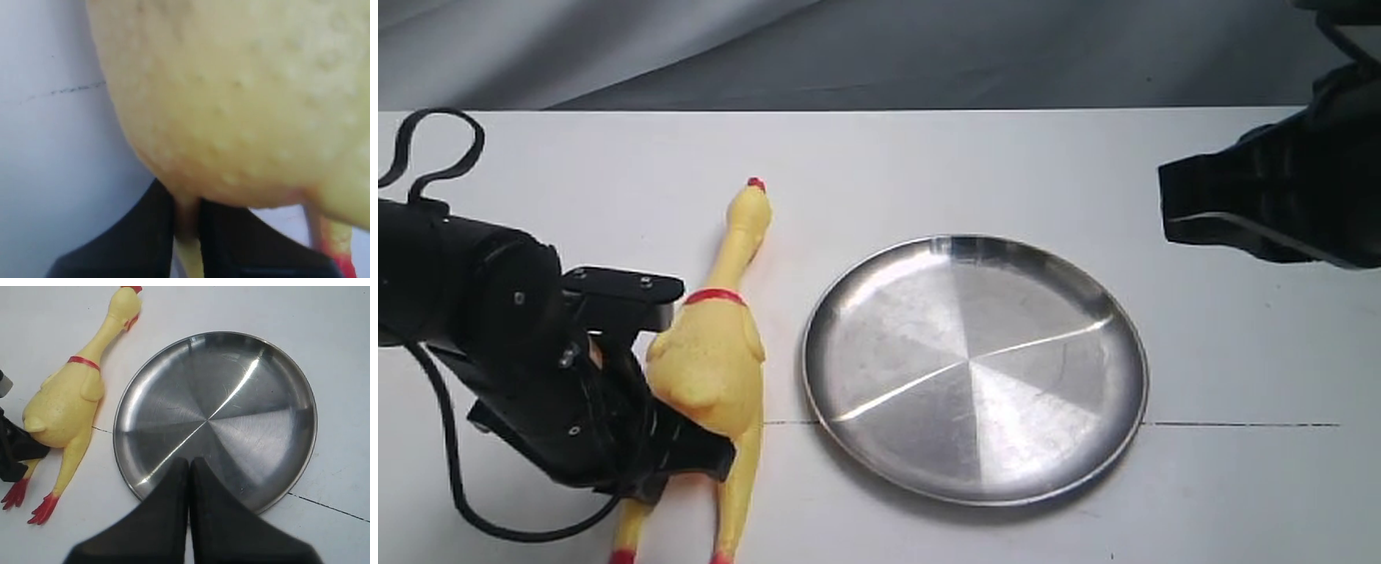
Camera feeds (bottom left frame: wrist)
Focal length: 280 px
**How far must I translate sideways so my jaws align with the steel plate at column 231, row 402? I need it in millimetres. Digits only. Positive means right.**
+66

**hmm, the chicken at column 64, row 402... left of my hand or right?**
left

**Forward gap along the approach axis between gripper tips and the steel plate at column 231, row 402? I need it in millimetres. Digits only.**
270

